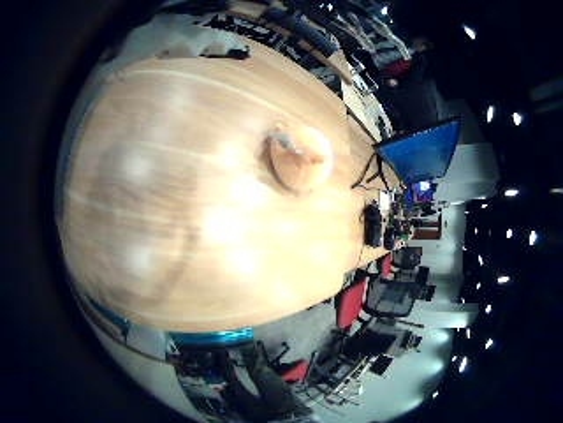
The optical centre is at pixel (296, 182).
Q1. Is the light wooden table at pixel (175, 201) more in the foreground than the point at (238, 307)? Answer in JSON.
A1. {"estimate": true}

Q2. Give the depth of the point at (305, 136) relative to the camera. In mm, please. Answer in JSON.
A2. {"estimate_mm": 209}

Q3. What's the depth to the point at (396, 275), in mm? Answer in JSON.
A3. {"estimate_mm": 1645}

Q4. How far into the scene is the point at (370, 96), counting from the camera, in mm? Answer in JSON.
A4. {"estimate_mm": 908}

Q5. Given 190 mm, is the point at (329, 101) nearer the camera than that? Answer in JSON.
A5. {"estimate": false}

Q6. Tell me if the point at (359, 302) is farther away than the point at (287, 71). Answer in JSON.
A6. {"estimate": true}

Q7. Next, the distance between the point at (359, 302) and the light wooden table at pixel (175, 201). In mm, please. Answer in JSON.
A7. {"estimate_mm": 1639}

